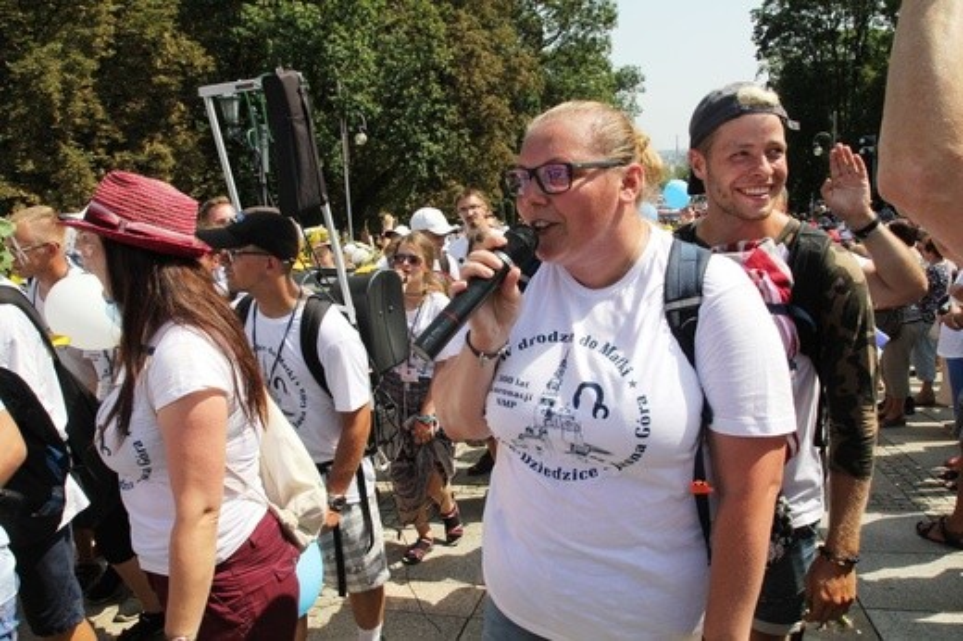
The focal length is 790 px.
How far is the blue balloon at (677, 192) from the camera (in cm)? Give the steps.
Endpoints: (676, 178), (676, 210)
Physical span ~ 30.5 cm
Span in pixels = 210 - 178 = 32 px
Depth = focal length * physical span / span in pixels = 790 * 30.5 / 32 = 753.0 cm
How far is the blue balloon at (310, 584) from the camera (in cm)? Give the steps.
Endpoints: (310, 543), (310, 611)
Physical span ~ 21.9 cm
Span in pixels = 611 - 543 = 68 px
Depth = focal length * physical span / span in pixels = 790 * 21.9 / 68 = 254.4 cm
